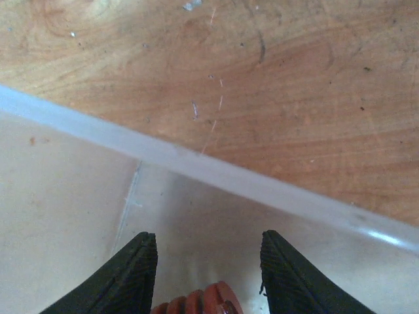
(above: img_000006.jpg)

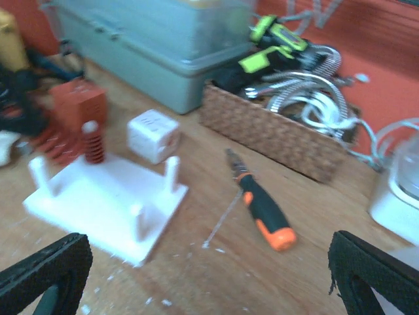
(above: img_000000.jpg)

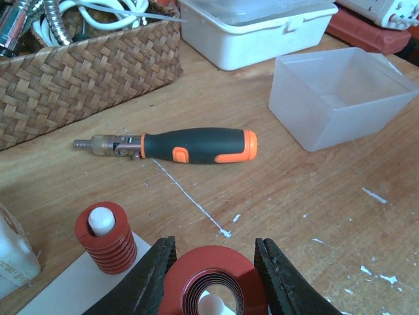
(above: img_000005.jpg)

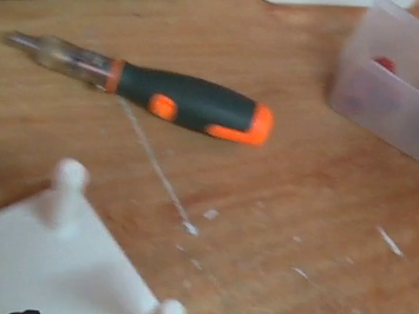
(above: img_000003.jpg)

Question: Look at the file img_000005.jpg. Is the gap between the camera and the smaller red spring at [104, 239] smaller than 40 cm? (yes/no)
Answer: Yes.

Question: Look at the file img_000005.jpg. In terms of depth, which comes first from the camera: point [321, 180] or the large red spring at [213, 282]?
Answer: The large red spring at [213, 282].

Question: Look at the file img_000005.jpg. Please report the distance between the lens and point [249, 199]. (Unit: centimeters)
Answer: 25.4 cm.

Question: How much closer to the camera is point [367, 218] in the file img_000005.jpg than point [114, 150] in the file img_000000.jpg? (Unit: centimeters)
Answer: 14.6 cm.

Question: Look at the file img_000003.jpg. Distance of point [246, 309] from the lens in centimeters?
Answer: 29.4 cm.

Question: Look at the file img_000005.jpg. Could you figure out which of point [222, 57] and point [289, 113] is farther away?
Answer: Point [222, 57].

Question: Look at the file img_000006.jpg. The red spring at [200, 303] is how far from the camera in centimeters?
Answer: 9.9 cm.

